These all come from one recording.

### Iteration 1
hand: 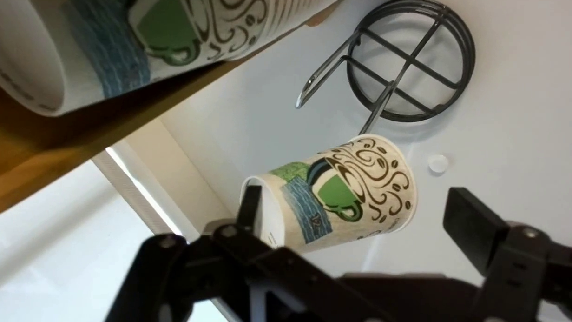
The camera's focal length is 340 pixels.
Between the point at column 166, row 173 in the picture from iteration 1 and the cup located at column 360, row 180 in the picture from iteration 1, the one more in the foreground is the cup located at column 360, row 180 in the picture from iteration 1.
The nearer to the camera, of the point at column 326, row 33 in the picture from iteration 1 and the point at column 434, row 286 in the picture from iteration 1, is the point at column 434, row 286 in the picture from iteration 1.

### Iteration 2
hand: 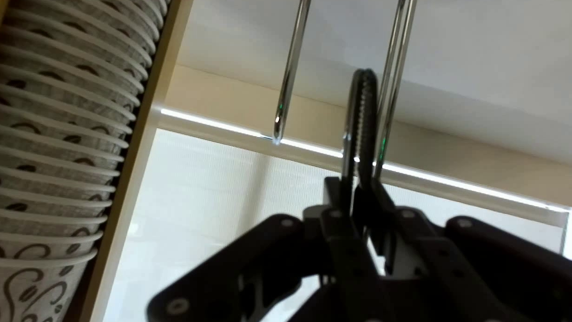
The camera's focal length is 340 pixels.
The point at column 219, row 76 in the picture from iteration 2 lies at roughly 816 mm from the camera.
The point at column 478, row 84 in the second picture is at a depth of 546 mm.
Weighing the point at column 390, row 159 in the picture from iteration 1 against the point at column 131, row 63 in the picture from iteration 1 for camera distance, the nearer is the point at column 131, row 63 in the picture from iteration 1.
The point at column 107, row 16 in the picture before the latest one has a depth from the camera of 119 mm.
